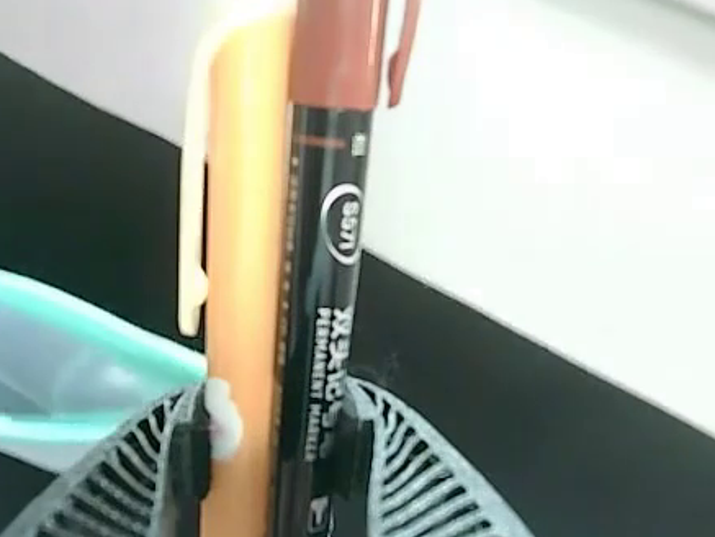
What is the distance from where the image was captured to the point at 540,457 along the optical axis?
0.45 metres

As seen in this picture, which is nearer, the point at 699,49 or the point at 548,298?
the point at 699,49

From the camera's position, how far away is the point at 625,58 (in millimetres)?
358

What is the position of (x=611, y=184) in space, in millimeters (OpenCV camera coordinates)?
(133, -44, 408)

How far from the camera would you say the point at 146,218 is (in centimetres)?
53.2

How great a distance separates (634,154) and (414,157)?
12.3 cm

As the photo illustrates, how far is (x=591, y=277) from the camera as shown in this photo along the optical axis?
1.491 ft

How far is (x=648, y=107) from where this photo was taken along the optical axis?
370 millimetres

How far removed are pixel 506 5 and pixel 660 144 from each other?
0.10 meters

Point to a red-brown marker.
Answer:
[324, 306]

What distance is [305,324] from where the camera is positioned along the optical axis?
0.12m

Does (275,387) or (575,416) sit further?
(575,416)

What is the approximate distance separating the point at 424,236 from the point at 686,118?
17.5 cm

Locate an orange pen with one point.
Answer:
(238, 223)

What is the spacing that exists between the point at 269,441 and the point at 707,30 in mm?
291

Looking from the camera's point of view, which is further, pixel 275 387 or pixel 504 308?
pixel 504 308

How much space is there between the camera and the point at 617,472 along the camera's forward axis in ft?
1.50

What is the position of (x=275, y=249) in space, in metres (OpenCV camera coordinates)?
(-0.013, -0.003, 0.119)

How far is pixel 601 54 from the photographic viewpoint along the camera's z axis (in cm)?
36.1
